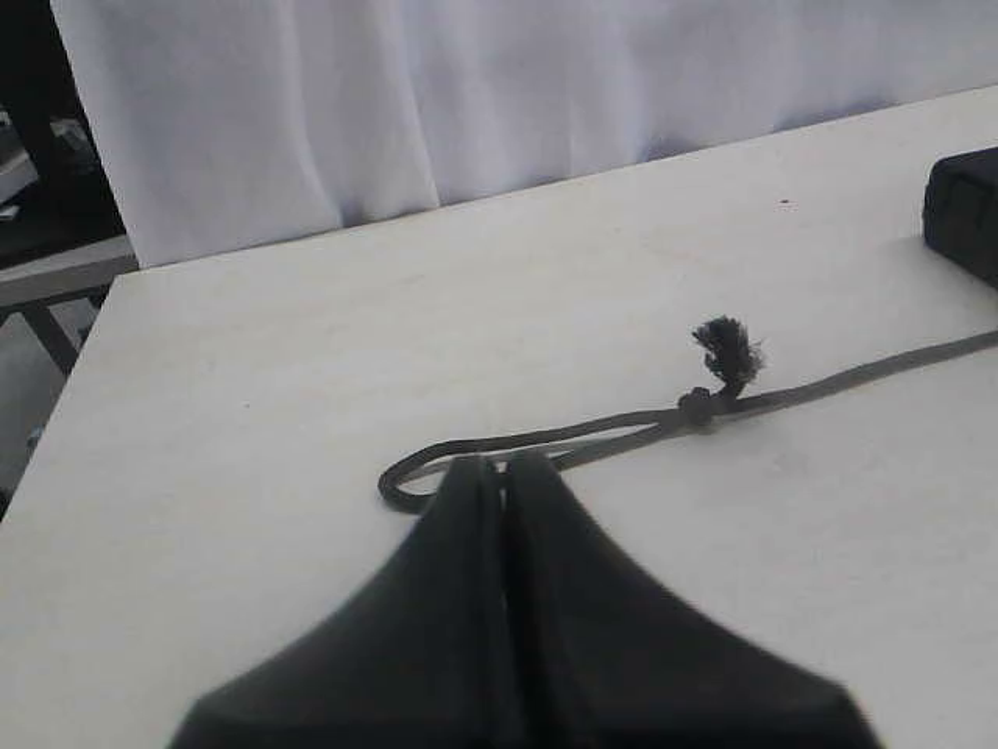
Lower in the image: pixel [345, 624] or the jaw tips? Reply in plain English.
Pixel [345, 624] is lower in the image.

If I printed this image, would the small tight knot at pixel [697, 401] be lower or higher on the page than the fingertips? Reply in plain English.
In the image, the small tight knot at pixel [697, 401] appears higher than the fingertips.

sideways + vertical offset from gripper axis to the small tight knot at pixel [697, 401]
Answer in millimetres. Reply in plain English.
The sideways and vertical offset from the gripper's axis to the small tight knot at pixel [697, 401] is 106 mm to the right and 104 mm down.

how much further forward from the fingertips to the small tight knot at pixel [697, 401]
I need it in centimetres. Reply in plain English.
The remaining forward travel before the fingers are even with the small tight knot at pixel [697, 401] is 27 cm.

